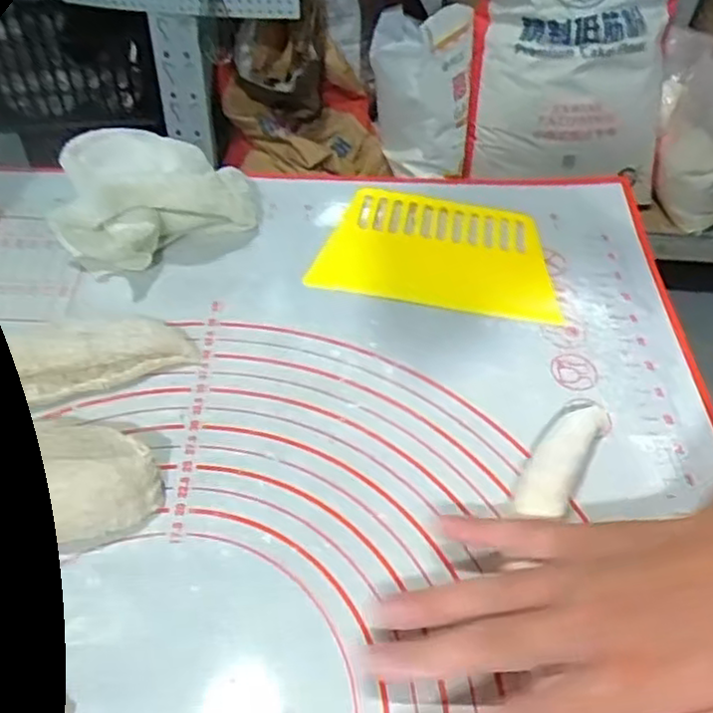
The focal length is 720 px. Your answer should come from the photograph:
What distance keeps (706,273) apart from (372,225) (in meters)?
1.263

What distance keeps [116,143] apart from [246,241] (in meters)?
0.103

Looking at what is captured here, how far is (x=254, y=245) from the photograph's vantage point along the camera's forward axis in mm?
496

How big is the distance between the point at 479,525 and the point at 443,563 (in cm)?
3.1

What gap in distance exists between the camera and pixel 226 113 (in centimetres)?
137.1

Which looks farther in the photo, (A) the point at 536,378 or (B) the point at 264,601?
(A) the point at 536,378

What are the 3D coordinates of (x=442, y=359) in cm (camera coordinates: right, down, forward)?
(5.1, 0.2, 42.5)

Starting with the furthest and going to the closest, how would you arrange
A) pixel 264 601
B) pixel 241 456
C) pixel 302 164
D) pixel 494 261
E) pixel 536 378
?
pixel 302 164 > pixel 494 261 > pixel 536 378 > pixel 241 456 > pixel 264 601

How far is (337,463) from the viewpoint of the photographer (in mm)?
381

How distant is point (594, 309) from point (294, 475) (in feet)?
0.745

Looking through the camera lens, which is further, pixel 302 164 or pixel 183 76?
pixel 302 164

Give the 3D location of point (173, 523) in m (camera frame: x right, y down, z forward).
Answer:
(-0.090, 0.082, 0.354)

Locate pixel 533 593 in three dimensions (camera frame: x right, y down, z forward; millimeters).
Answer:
(74, 99, 302)

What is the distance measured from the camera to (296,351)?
42.7cm

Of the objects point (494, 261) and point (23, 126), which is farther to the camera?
point (23, 126)

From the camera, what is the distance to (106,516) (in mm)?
336

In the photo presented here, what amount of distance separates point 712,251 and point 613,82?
436 millimetres

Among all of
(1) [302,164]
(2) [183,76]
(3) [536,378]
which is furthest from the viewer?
(1) [302,164]

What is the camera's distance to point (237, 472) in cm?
37.4

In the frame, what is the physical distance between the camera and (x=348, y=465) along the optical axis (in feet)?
1.247

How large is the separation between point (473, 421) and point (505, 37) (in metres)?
1.132

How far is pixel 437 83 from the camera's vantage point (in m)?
1.291

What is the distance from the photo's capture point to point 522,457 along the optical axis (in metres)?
0.384
